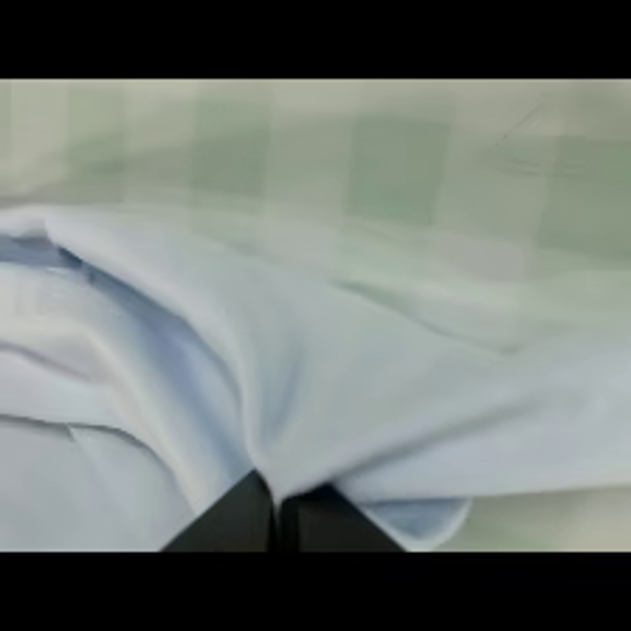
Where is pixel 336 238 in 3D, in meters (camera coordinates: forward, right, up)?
(0.281, 0.027, 0.049)

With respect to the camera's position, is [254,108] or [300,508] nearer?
[300,508]

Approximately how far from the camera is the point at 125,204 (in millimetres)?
326

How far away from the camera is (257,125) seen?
0.285m

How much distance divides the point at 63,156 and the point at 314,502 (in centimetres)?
25.6

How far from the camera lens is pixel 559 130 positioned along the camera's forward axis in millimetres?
234

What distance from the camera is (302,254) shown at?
288mm

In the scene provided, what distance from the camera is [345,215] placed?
0.277m

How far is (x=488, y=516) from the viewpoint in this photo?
0.276 meters

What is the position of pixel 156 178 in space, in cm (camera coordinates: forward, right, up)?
(31.5, -5.7, 8.4)

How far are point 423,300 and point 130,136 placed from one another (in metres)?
0.163

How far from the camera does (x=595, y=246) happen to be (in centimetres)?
23.7

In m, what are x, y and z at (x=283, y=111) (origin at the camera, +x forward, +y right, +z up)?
(0.278, 0.004, 0.103)

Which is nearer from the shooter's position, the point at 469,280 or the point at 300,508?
the point at 300,508

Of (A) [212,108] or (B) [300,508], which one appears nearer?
(B) [300,508]

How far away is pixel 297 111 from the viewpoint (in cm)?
27.5

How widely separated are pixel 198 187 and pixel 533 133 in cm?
14.8

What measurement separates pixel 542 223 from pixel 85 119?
22.3 centimetres

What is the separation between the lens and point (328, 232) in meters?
0.282

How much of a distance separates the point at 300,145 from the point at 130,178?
0.093 meters

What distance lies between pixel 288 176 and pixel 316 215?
22 millimetres
